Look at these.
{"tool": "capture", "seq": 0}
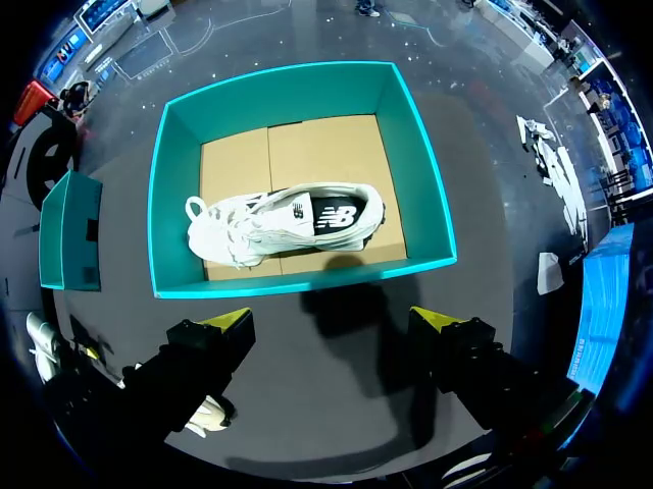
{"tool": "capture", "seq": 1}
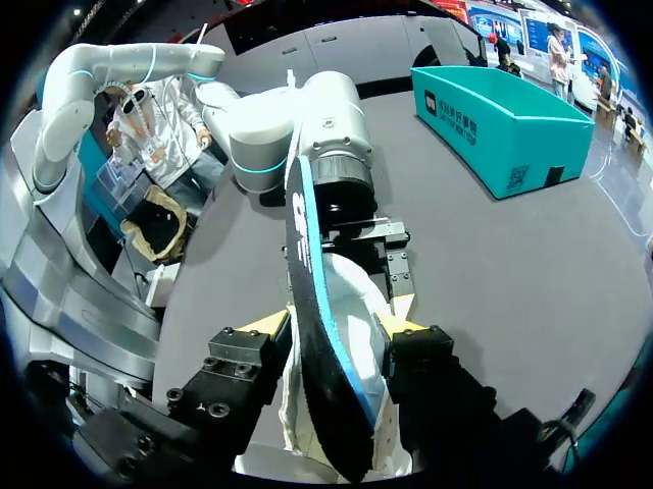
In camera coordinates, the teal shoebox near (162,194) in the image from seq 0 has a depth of 9 inches.
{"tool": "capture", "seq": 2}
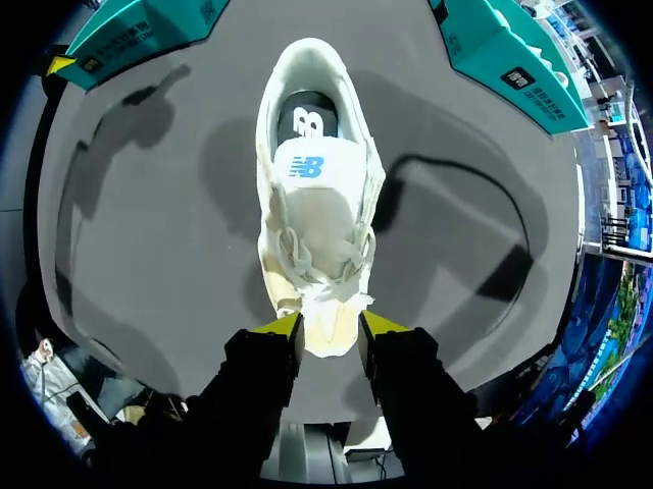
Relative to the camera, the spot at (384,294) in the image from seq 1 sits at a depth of 9 inches.
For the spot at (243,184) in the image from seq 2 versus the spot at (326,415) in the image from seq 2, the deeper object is the spot at (326,415) in the image from seq 2.
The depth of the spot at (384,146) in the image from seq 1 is 17 inches.
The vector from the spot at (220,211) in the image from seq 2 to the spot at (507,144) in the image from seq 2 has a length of 18 inches.
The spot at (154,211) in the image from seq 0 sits 8 inches from the camera.
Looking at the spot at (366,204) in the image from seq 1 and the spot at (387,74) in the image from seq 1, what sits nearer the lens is the spot at (366,204) in the image from seq 1.
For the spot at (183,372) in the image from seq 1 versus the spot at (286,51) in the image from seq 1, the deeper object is the spot at (286,51) in the image from seq 1.
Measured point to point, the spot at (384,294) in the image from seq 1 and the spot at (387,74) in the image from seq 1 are 99 inches apart.
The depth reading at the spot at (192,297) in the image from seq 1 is 13 inches.
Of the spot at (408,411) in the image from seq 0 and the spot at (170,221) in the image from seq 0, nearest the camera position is the spot at (170,221) in the image from seq 0.
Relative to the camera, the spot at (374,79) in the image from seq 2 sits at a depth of 9 inches.
